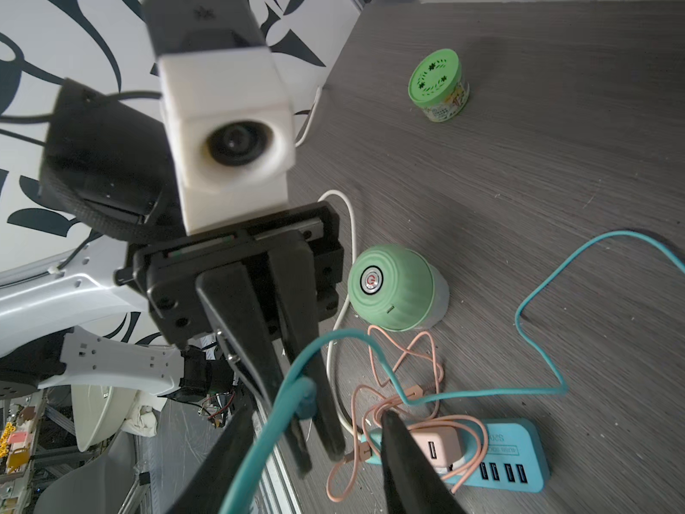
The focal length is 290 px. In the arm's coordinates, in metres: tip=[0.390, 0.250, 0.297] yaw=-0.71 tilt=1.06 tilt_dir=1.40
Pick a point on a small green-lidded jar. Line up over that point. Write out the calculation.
Small green-lidded jar: pixel (439, 86)
Going straight down, the gripper lands at: (519, 399)
Error right in the image ≈ -0.003 m
Error up in the image ≈ 0.339 m
Image right, in the arm's axes = (cos(yaw), sin(yaw)) = (cos(-0.71), sin(-0.71)) = (0.758, -0.652)
Image up, in the arm's axes = (-sin(yaw), cos(yaw)) = (0.652, 0.758)
Move = error right × image right + error up × image up = -0.003 × (0.758, -0.652) + 0.339 × (0.652, 0.758) = (0.219, 0.259) m
Target = tip + move = (0.390, 0.250) + (0.219, 0.259) = (0.609, 0.509) m
Length of the move = √(0.219² + 0.259²) = 0.339 m
Lined up before moving (within 0.02 m)? 0.339 ≥ 0.02, so no
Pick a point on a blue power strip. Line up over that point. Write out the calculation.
Blue power strip: pixel (513, 468)
Going straight down, the gripper lands at: (519, 399)
Error right in the image ≈ -0.010 m
Error up in the image ≈ -0.051 m
Image right, in the arm's axes = (cos(yaw), sin(yaw)) = (cos(-0.71), sin(-0.71)) = (0.758, -0.652)
Image up, in the arm's axes = (-sin(yaw), cos(yaw)) = (0.652, 0.758)
Move = error right × image right + error up × image up = -0.010 × (0.758, -0.652) + (-0.051) × (0.652, 0.758) = (-0.041, -0.032) m
Target = tip + move = (0.390, 0.250) + (-0.041, -0.032) = (0.349, 0.218) m
Length of the move = √((-0.041)² + (-0.032)²) = 0.052 m
Lined up before moving (within 0.02 m)? 0.052 ≥ 0.02, so no
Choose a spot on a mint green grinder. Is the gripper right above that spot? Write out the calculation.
Mint green grinder: pixel (399, 290)
Going straight down, the gripper lands at: (519, 399)
Error right in the image ≈ -0.060 m
Error up in the image ≈ 0.091 m
Image right, in the arm's axes = (cos(yaw), sin(yaw)) = (cos(-0.71), sin(-0.71)) = (0.758, -0.652)
Image up, in the arm's axes = (-sin(yaw), cos(yaw)) = (0.652, 0.758)
Move = error right × image right + error up × image up = -0.060 × (0.758, -0.652) + 0.091 × (0.652, 0.758) = (0.014, 0.108) m
Target = tip + move = (0.390, 0.250) + (0.014, 0.108) = (0.404, 0.358) m
Length of the move = √(0.014² + 0.108²) = 0.109 m
Lined up (within 0.02 m)? 0.109 ≥ 0.02, so no
